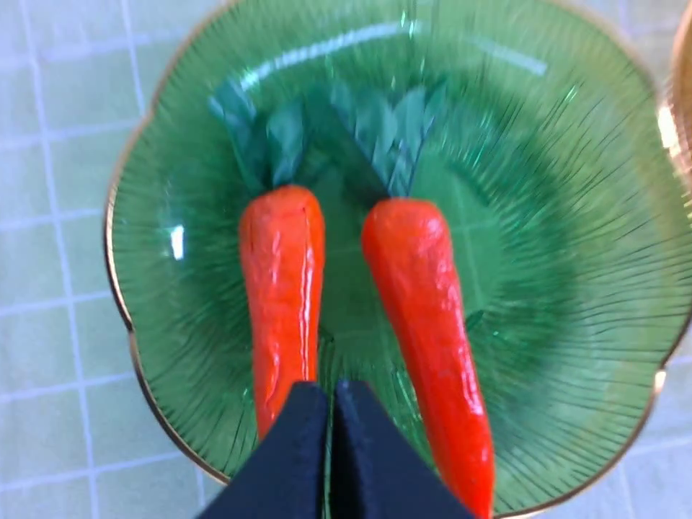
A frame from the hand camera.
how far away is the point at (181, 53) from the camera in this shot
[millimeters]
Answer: Roughly 275 millimeters.
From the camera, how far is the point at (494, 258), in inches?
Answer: Roughly 12.2 inches.
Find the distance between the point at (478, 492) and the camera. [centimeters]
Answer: Roughly 24.9 centimeters.
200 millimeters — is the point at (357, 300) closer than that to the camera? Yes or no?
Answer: No.
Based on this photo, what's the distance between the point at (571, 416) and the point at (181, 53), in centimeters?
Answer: Roughly 22.9 centimeters.
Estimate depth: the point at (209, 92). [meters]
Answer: Roughly 0.280 meters.
